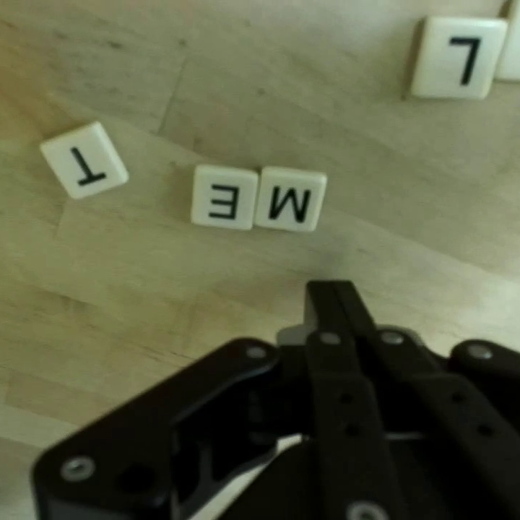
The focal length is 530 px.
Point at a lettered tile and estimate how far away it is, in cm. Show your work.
Position in the image: (463, 40)
Opposite edges: (418, 56), (498, 59)
Apparent size = √((498 − 418)² + (59 − 56)²) = 80 px
Actual size ≈ 1.9 cm
Depth = focal length × actual size / apparent size = 530 × 1.9 / 80 = 12.6 cm
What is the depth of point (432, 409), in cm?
9.4
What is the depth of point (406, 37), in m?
0.130
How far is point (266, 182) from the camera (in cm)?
15.2
